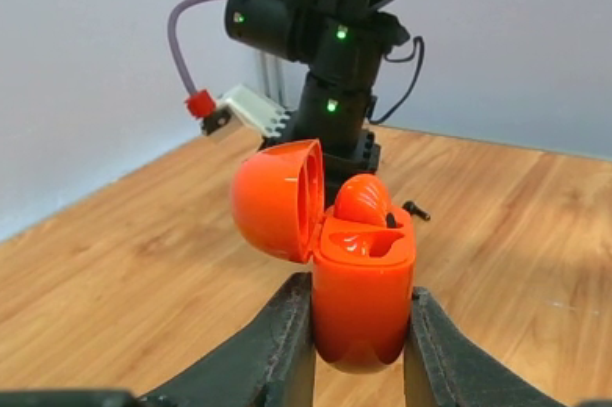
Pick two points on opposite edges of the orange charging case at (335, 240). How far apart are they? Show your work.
Physical size ≈ 4.8 cm
Edge pixels: (274, 145), (403, 345)
Size in the image = sqrt((403 - 274)^2 + (345 - 145)^2) = 238 px
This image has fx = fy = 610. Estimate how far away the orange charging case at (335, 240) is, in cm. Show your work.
Depth = focal length * physical size / size in the image = 610 * 4.8 / 238 = 12.3 cm
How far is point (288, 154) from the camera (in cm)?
12.4
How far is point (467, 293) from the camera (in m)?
0.510
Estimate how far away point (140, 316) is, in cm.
50.5
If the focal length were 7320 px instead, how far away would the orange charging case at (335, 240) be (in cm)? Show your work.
Depth = focal length * physical size / size in the image = 7320 * 4.8 / 238 = 147.6 cm
